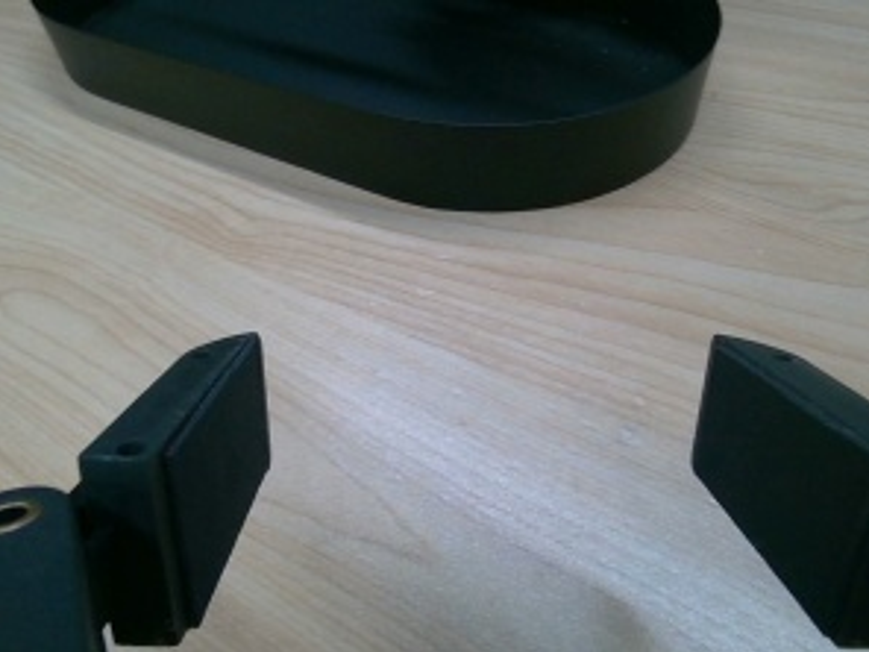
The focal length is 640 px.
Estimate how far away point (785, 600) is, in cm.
12.0
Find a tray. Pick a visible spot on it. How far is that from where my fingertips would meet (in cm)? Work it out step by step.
Where the fingertips would meet: pixel (480, 389), depth ≈ 11.2 cm
Tray: pixel (441, 145), depth ≈ 18.4 cm
Forward = object depth − fingertip depth = 18.4 − 11.2 = 7.2 cm
Right of the fingertips ≈ -0.6 cm
Down from the fingertips ≈ -6.6 cm
Distance = √(forward² + right² + down²) = √(7.2² + (-0.6)² + (-6.6)²) = 9.8 cm
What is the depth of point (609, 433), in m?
0.145
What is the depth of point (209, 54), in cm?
27.8
